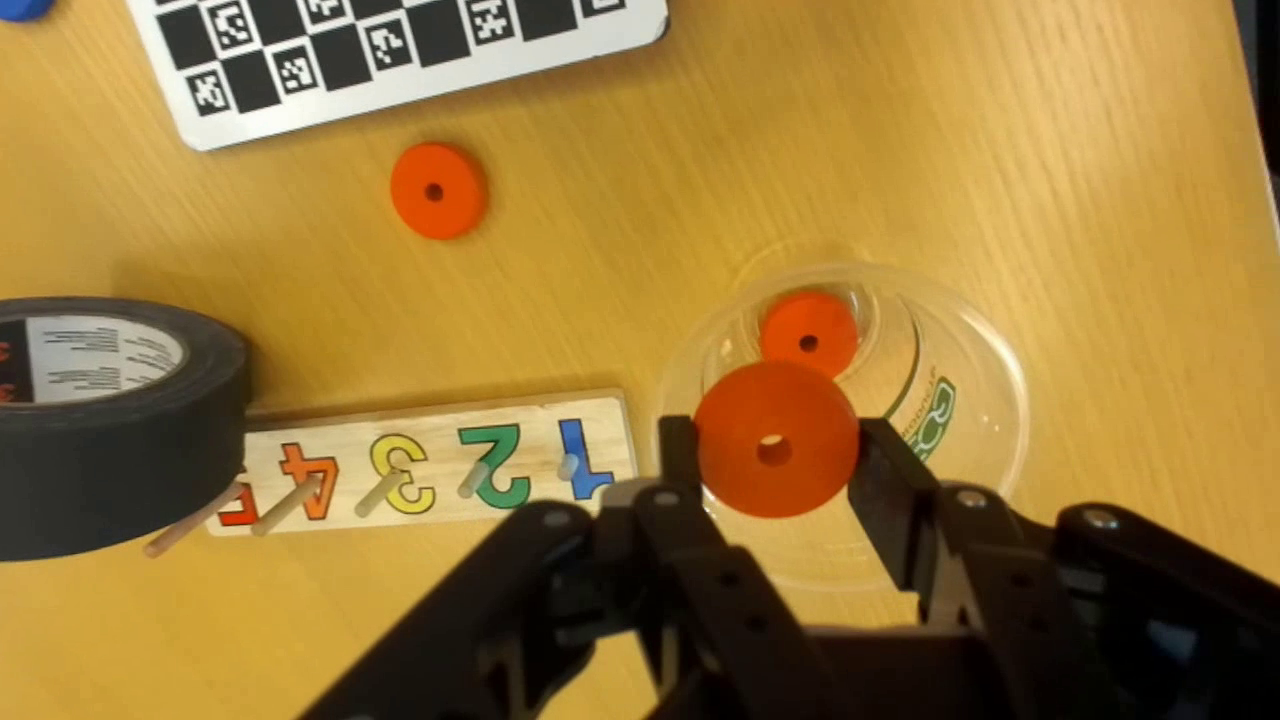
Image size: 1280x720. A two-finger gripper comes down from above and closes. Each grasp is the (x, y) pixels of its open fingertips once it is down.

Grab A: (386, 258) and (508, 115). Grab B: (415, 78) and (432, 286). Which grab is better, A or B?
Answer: A

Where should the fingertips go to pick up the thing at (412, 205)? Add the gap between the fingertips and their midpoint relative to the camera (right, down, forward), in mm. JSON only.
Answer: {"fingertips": [[422, 245], [468, 131]], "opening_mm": 51, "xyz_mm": [-79, -69, 291]}

